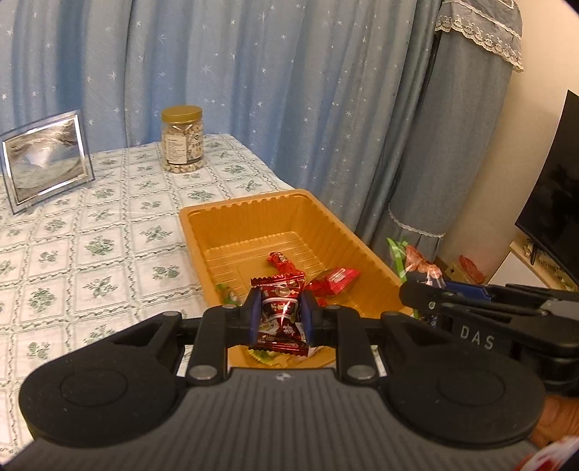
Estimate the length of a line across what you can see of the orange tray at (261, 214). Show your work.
Physical size ≈ 24.2 cm
Opposite edges: (186, 242), (377, 256)
Size in the image = √((377 - 186)² + (256 - 242)²) = 192 px
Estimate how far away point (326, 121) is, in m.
1.09
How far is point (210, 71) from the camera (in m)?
0.71
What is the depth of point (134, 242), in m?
0.39
